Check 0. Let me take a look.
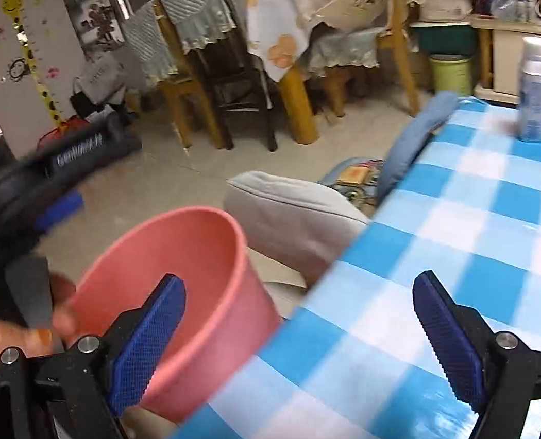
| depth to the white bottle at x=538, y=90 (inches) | 9.9 |
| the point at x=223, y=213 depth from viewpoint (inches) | 11.9 |
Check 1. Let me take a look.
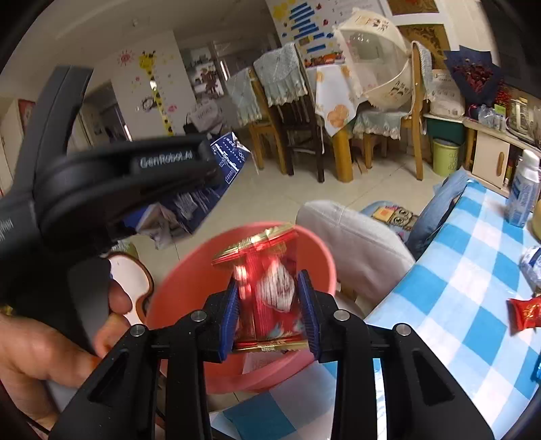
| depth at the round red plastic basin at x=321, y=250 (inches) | 8.3 |
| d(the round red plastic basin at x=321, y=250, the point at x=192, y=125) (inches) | 124.7 |
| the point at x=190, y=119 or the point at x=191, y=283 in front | point at x=191, y=283 |
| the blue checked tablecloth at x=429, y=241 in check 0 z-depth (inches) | 10.3 |
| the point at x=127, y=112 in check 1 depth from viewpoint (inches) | 84.7 |
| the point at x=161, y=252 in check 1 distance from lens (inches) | 49.0 |
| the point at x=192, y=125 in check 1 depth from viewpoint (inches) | 106.8 |
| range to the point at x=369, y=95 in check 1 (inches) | 34.8 |
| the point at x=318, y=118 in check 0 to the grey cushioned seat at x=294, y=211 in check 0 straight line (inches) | 54.2 |
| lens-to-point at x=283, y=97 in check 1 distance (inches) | 43.7 |
